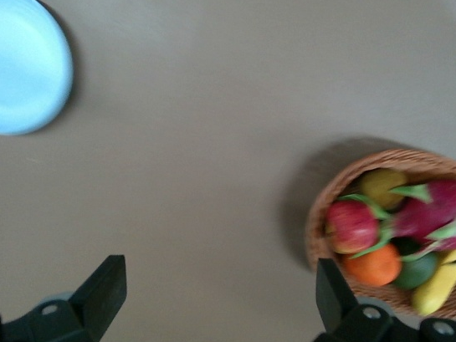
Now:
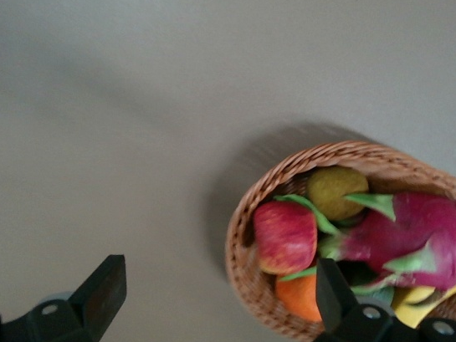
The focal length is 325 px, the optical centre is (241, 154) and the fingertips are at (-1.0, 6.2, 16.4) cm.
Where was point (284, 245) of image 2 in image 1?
[353, 232]
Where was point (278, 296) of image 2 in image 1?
[348, 271]
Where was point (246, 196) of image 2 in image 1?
[318, 200]
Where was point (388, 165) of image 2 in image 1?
[418, 163]
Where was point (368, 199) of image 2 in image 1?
[407, 189]
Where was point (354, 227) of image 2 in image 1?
[399, 211]
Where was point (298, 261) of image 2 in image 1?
[365, 241]
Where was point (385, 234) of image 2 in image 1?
[424, 214]
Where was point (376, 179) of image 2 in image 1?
[409, 173]
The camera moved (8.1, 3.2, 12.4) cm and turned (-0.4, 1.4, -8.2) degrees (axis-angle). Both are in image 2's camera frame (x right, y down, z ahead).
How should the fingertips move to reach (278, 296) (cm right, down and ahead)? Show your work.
Same point in image 1: (348, 271)
Lens distortion: small
With the camera's turn undone = (348, 271) rotated by (0.4, -1.4, 8.2) degrees = (322, 281)
Shift in x = 322 - 278 = 44 px
Pixels from centre = 322 - 241 = 81 px
Depth = (focal length * move right - pixels from centre * move ahead) / shift = (325 * 8.1 - 81 * 12.4) / 44 = (2632.5 - 1004.4) / 44 = 1628.1 / 44 = 37.0 cm
Right of the camera ≈ 4.1 cm
Down from the camera ≈ 16.3 cm
From the fingertips = (right, down, depth) - fingertips = (4.1, 16.3, 37.0) - (-1.0, 6.2, 16.4) = (5.1, 10.1, 20.6) cm
Between the fingers? no
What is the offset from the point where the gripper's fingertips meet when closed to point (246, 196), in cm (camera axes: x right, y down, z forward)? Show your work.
Same point in image 1: (318, 200)
Lens distortion: small
With the camera's turn undone = (318, 200) rotated by (0.4, -1.4, 8.2) degrees = (302, 207)
Shift in x = 302 - 246 = 56 px
Pixels from centre = 302 - 241 = 61 px
Depth = (focal length * move right - pixels from centre * move ahead) / shift = (325 * 8.1 - 61 * 12.4) / 56 = (2632.5 - 756.4) / 56 = 1876.1 / 56 = 33.5 cm
Right of the camera = (x - centre x) * depth / focal length = (246 - 241) * 33.5 / 325 = 0.5 cm
Down from the camera = (y - centre y) * depth / focal length = (196 - 154) * 33.5 / 325 = 4.3 cm
From the fingertips = (right, down, depth) - fingertips = (0.5, 4.3, 33.5) - (-1.0, 6.2, 16.4) = (1.5, -1.9, 17.1) cm
Between the fingers? no
